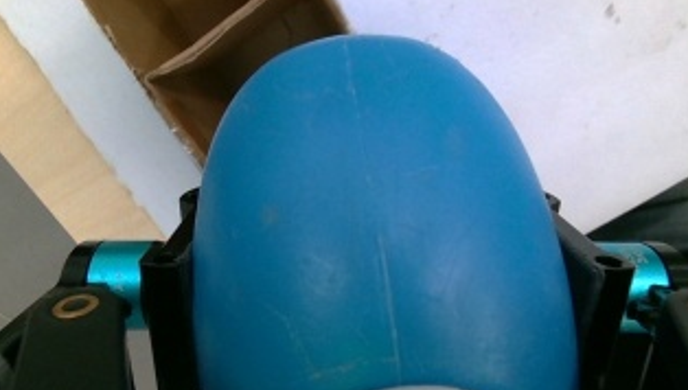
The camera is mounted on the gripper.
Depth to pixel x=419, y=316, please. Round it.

The depth is 7 centimeters.

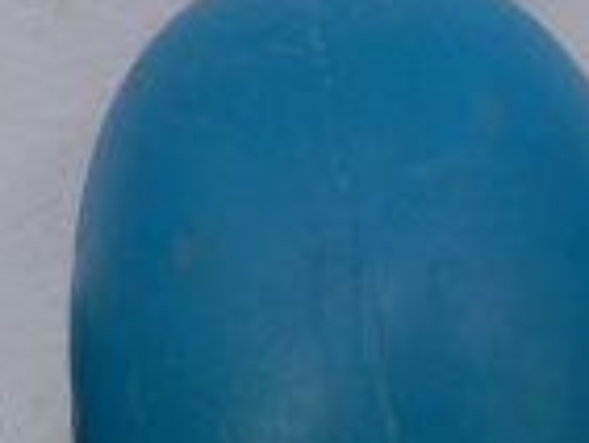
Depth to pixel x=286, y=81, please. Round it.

The depth is 7 centimeters.

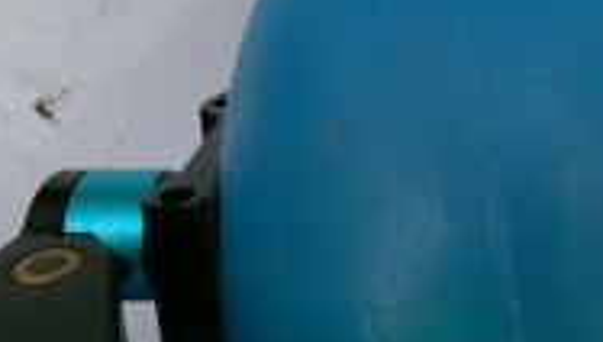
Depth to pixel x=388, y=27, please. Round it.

The depth is 8 centimeters.

